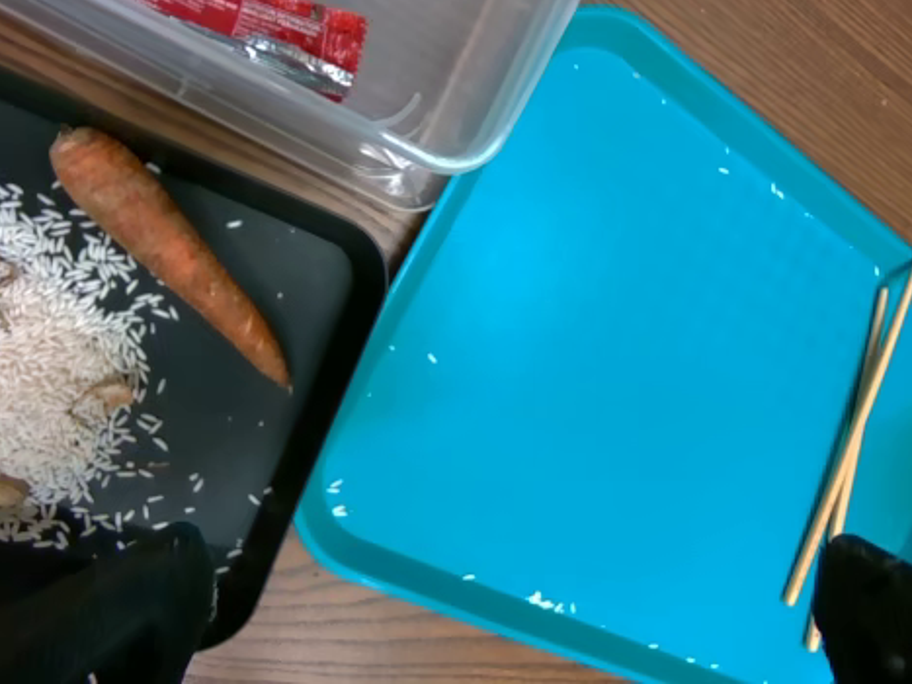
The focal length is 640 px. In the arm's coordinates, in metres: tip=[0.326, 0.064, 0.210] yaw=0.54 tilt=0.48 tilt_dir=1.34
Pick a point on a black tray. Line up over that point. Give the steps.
Black tray: at (247, 430)
Spot straight below the gripper: (360, 356)
Gap right in the picture ~ -0.050 m
Gap up in the picture ~ -0.033 m
Picture right, in the arm's axes = (cos(yaw), sin(yaw)) = (cos(0.54), sin(0.54)) = (0.858, 0.514)
Picture up, in the arm's axes = (-sin(yaw), cos(yaw)) = (-0.514, 0.858)
Move = gap right * picture right + gap up * picture up = -0.050 * (0.858, 0.514) + (-0.033) * (-0.514, 0.858) = (-0.026, -0.054) m
New position = tip + move = (0.326, 0.064) + (-0.026, -0.054) = (0.300, 0.010) m
Length of the move = sqrt((-0.026)**2 + (-0.054)**2) = 0.060 m
Already lined up (within 0.02 m)? 0.060 >= 0.02, so no
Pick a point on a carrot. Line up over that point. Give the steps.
Carrot: at (112, 186)
Spot straight below the gripper: (360, 356)
Gap right in the picture ~ -0.091 m
Gap up in the picture ~ 0.071 m
Picture right, in the arm's axes = (cos(yaw), sin(yaw)) = (cos(0.54), sin(0.54)) = (0.858, 0.514)
Picture up, in the arm's axes = (-sin(yaw), cos(yaw)) = (-0.514, 0.858)
Move = gap right * picture right + gap up * picture up = -0.091 * (0.858, 0.514) + 0.071 * (-0.514, 0.858) = (-0.115, 0.014) m
New position = tip + move = (0.326, 0.064) + (-0.115, 0.014) = (0.211, 0.078) m
Length of the move = sqrt((-0.115)**2 + 0.014**2) = 0.116 m
Already lined up (within 0.02 m)? 0.116 >= 0.02, so no
